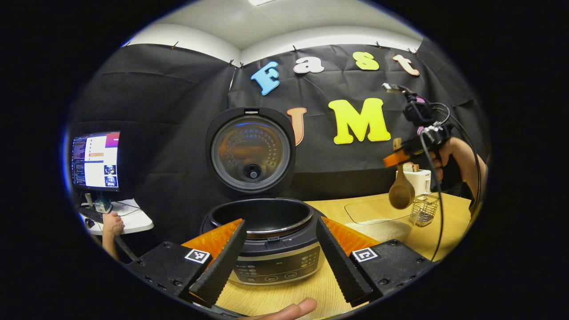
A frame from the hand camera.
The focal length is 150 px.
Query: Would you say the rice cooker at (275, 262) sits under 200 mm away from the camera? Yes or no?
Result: Yes.
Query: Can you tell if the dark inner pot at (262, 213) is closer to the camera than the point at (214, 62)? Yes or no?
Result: Yes.
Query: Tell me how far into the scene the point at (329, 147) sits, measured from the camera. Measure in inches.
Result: Approximately 26.7 in.
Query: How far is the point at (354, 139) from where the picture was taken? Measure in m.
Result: Approximately 0.637 m.
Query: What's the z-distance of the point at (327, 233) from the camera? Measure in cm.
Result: Approximately 10.3 cm.
